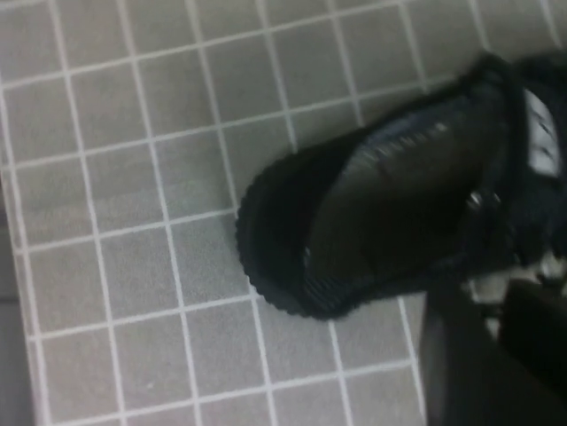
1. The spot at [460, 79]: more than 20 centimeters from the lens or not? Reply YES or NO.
YES
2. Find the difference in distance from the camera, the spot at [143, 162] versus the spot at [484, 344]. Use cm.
approx. 21.1 centimeters
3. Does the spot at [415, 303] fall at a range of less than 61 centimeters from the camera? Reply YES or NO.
YES
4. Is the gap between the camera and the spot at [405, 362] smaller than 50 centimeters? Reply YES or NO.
YES
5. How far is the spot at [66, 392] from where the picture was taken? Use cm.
approx. 28.6 centimeters
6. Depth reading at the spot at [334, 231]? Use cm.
approx. 26.3 centimeters
